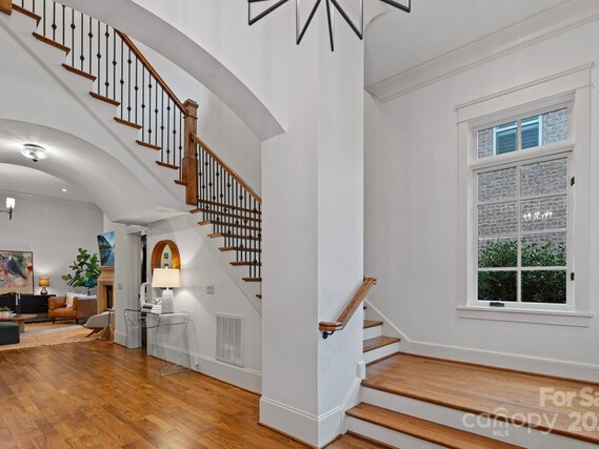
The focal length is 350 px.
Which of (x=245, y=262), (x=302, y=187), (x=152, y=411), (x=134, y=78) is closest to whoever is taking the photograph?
(x=302, y=187)

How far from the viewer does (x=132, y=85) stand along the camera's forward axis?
18.8 feet

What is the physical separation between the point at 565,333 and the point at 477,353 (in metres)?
0.85

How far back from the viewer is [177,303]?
5.43m

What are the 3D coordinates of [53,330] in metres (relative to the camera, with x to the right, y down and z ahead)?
(-5.98, 2.59, 8.70)

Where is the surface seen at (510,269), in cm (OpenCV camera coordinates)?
(227, 49, 367)

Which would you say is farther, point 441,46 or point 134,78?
point 134,78

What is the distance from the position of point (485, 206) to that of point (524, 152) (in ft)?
2.20

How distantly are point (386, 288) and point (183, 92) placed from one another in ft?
16.9

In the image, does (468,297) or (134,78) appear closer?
(468,297)

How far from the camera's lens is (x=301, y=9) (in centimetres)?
314

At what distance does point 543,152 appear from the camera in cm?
344

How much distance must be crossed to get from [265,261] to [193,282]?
7.45 ft

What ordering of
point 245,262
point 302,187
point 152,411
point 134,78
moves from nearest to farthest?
point 302,187
point 152,411
point 245,262
point 134,78

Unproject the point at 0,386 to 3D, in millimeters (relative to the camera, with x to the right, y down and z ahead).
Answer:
(-3655, 1986, 4407)

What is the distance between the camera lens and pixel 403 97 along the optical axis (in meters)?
4.47

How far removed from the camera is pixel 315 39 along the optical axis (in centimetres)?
298

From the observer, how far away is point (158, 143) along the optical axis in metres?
5.94

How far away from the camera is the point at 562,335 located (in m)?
3.21

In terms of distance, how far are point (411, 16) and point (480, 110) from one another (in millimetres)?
1268

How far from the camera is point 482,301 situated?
3.80 metres

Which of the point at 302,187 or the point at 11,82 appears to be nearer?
the point at 302,187

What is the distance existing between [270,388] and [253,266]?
5.22 feet
